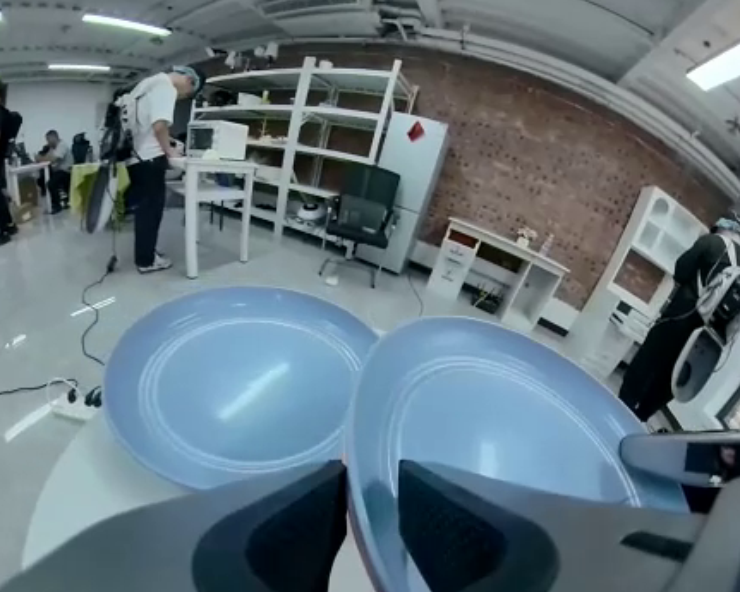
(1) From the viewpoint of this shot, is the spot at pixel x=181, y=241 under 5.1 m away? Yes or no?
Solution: yes
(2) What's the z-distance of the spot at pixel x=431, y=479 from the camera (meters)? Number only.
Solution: 0.08
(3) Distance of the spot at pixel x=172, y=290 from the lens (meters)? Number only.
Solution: 1.40
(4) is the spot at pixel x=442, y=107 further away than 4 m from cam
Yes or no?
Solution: no
